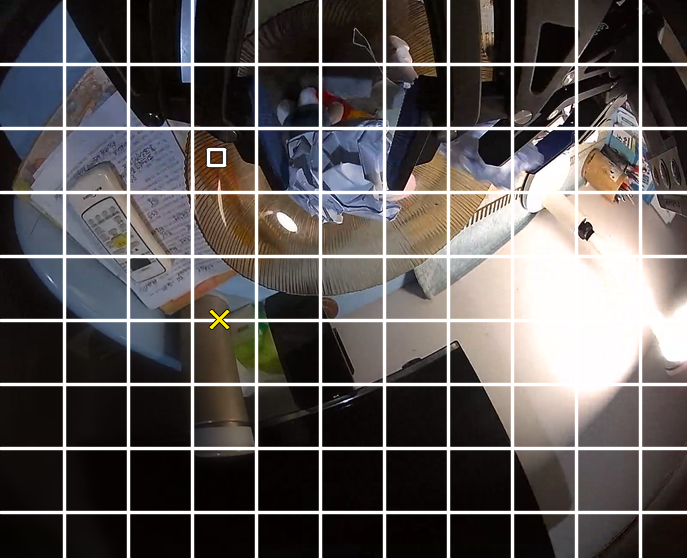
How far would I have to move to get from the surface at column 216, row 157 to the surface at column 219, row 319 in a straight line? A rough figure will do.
21 centimeters

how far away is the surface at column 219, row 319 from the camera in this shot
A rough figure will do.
30 centimeters

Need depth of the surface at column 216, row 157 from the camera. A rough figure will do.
18 centimeters

